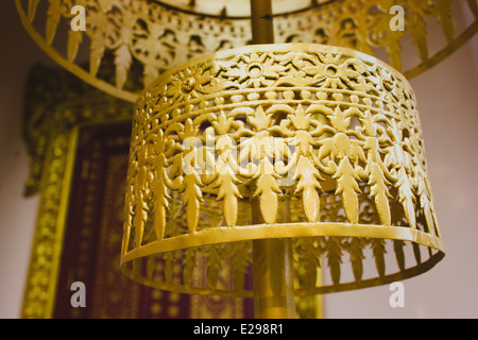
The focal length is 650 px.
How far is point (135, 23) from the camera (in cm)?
212.0
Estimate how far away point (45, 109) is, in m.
2.97
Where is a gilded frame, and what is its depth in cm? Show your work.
Position in the image: (56, 173)
Edge pixels: (39, 67), (52, 316)
Size in pixels = √((52 − 39)² + (316 − 67)²) = 249 px
True size ≈ 110.0 cm
Depth = focal length × true size ÷ size in pixels = 650 × 110.0 ÷ 249 = 287.1 cm
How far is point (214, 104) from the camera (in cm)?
142.0
